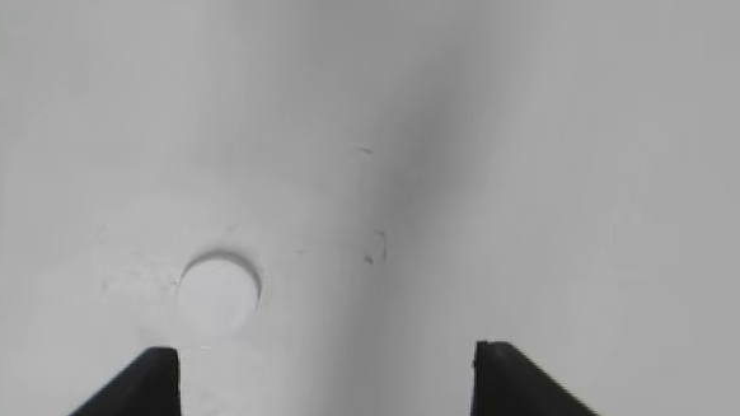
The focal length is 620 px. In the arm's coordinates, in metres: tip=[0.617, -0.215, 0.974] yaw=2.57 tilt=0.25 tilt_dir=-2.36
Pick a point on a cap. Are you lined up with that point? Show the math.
Cap: at (220, 289)
Going straight down, the gripper lands at: (301, 241)
Offset right in the image: about -0.040 m
Offset up in the image: about -0.022 m
Image right, in the arm's axes = (cos(yaw), sin(yaw)) = (cos(2.57), sin(2.57)) = (-0.841, 0.541)
Image up, in the arm's axes = (-sin(yaw), cos(yaw)) = (-0.541, -0.841)
Move = offset right * image right + offset up * image up = -0.040 * (-0.841, 0.541) + (-0.022) * (-0.541, -0.841) = (0.046, -0.003) m
New position = tip + move = (0.617, -0.215) + (0.046, -0.003) = (0.663, -0.218) m
Length of the move = sqrt(0.046^2 + (-0.003)^2) = 0.046 m
Lined up (within 0.02 m)? 0.046 >= 0.02, so no
